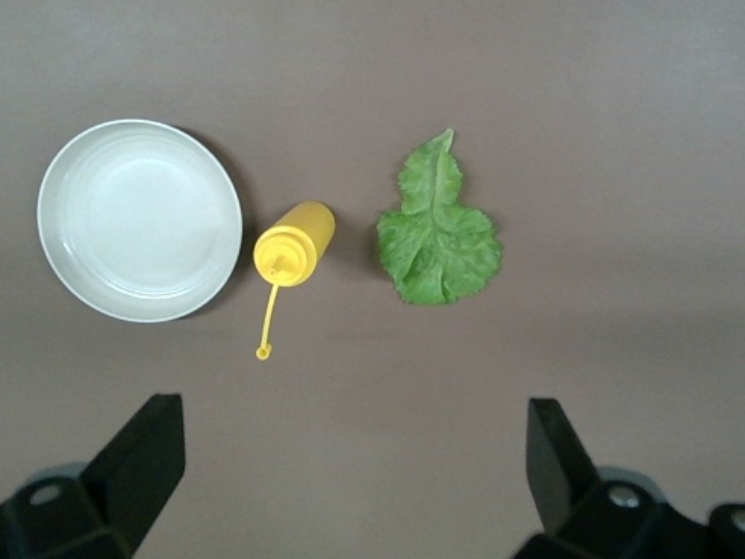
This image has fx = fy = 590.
**If the yellow squeeze bottle at <286, 255> slides right in the image, does the sideways gap between it and the leaf get smaller?**
Yes.

**Were the leaf swapped with the yellow squeeze bottle at <286, 255>, would the leaf move toward the left side of the frame?**
Yes.

